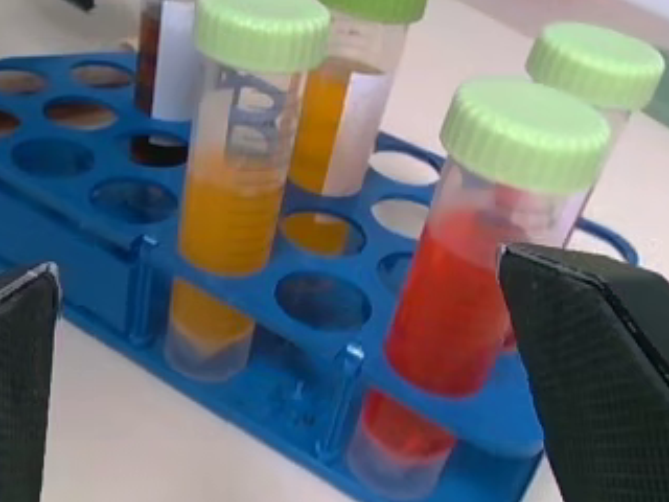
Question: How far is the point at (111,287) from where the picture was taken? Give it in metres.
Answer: 0.24 m

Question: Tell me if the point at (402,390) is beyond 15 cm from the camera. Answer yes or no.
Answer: yes

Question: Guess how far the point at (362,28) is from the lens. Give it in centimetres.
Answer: 25 cm

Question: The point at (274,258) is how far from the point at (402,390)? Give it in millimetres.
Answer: 58 mm

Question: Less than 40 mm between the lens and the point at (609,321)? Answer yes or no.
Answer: no

